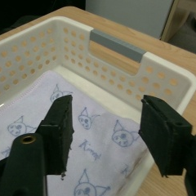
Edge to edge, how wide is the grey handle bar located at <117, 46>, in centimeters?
1.6 centimetres
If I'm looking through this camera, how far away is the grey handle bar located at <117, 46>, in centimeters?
21.9 centimetres
